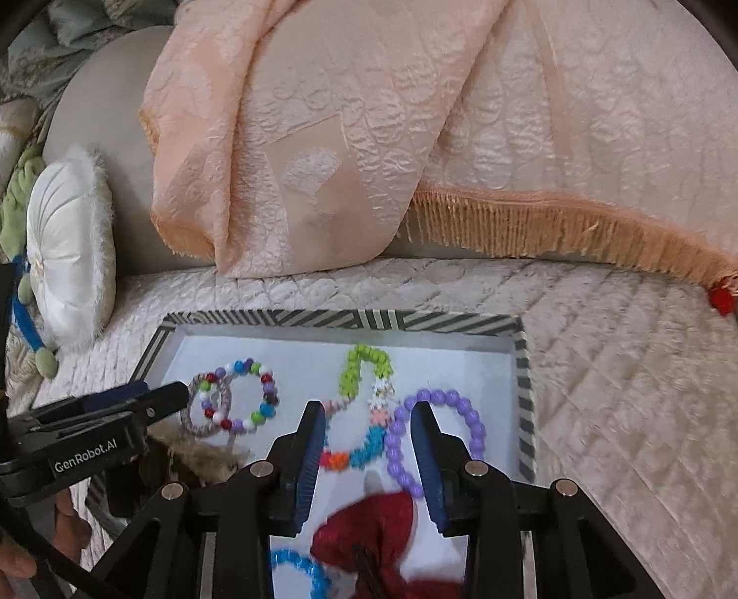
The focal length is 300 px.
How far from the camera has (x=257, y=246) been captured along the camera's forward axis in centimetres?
31.8

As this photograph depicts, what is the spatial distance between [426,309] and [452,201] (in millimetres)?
89

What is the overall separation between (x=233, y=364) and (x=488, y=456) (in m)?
0.209

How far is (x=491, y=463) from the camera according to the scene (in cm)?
14.8

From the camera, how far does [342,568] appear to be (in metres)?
0.119

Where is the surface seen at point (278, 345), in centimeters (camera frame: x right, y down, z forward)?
(-7.7, 3.8, 24.9)

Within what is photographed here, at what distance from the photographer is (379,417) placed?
183 mm

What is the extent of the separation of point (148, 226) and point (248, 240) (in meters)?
0.258

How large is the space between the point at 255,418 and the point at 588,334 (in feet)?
0.849

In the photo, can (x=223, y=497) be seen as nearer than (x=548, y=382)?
Yes

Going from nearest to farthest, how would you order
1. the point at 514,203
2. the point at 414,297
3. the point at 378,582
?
the point at 378,582
the point at 514,203
the point at 414,297

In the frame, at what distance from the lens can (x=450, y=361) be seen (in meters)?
0.201

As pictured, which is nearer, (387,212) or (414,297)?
(387,212)

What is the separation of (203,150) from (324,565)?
1.132 feet

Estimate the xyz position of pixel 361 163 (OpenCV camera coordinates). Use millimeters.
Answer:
(-5, -102, 212)

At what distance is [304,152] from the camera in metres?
0.232

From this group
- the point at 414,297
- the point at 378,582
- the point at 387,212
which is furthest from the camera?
the point at 414,297

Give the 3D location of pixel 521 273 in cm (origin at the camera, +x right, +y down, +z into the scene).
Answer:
(13.5, -2.6, 24.6)

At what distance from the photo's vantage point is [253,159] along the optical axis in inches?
10.21

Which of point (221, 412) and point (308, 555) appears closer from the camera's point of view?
point (308, 555)

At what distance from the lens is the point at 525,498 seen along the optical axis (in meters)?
0.062

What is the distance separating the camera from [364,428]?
18.3 cm

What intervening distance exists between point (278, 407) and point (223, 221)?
0.684ft
